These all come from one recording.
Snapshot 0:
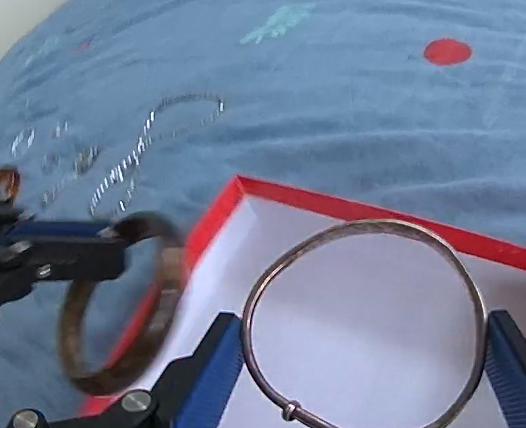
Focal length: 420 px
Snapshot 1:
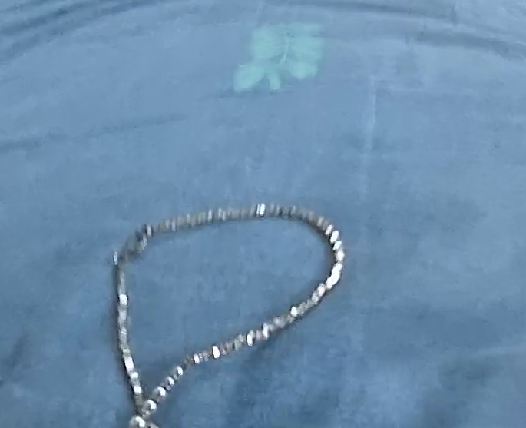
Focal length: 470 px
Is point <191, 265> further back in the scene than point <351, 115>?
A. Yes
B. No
B.

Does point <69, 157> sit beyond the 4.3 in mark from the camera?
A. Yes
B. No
A.

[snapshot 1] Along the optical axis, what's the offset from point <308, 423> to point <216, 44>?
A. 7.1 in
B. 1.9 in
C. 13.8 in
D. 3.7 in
A.

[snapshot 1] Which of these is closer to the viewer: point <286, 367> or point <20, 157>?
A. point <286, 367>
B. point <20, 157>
A.

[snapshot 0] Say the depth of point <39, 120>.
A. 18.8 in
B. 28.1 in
A.

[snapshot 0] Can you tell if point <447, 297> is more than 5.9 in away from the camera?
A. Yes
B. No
A.

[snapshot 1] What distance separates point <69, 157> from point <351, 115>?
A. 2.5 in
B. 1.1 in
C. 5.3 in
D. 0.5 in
C.

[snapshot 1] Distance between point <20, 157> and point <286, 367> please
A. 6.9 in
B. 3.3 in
A.

